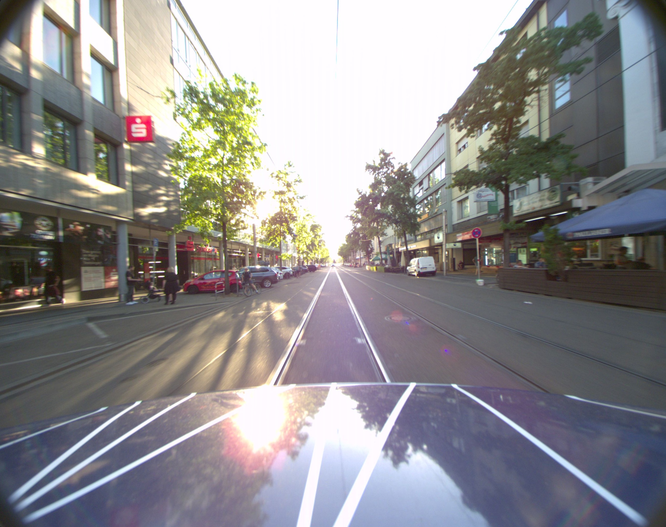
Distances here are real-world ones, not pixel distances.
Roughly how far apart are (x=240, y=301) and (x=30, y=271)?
9706 mm

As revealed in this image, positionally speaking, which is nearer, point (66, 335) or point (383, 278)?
point (66, 335)

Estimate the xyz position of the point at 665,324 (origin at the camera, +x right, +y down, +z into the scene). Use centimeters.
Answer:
(744, 131, 526)

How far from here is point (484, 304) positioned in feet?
27.0

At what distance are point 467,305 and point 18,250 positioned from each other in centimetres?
1830

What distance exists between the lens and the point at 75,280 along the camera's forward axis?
38.6ft

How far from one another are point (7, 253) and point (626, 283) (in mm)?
23786

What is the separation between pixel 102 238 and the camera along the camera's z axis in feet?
33.8

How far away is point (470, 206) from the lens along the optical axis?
21966 millimetres

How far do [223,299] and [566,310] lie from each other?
13.8 metres

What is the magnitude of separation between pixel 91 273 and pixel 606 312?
70.5 ft

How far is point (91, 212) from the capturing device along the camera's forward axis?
951cm

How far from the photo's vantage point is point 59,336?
6345 mm

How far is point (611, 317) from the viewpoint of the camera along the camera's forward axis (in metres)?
5.93

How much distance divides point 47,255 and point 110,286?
308cm

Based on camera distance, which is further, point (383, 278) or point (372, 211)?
point (372, 211)

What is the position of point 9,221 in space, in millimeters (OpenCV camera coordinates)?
(-10168, -1406, 7324)

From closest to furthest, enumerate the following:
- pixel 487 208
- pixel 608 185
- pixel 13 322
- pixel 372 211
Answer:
pixel 13 322, pixel 608 185, pixel 487 208, pixel 372 211

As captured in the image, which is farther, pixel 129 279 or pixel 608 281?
pixel 129 279

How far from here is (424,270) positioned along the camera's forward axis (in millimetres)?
21453

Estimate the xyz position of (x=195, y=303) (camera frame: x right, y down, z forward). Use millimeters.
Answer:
(-6781, 1819, 11444)

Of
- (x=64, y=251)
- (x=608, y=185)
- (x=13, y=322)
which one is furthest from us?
(x=64, y=251)

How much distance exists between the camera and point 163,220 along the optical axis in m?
13.5
